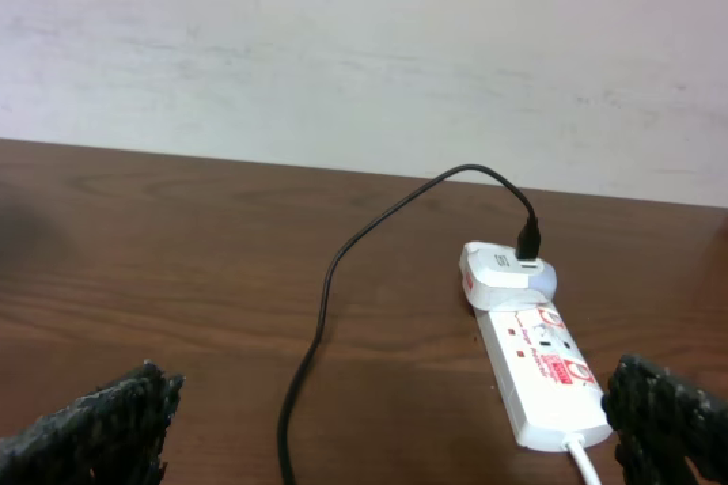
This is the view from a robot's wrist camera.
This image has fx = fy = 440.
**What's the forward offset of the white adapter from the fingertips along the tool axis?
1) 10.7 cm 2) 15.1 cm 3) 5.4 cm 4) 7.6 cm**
2) 15.1 cm

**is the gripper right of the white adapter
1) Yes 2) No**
2) No

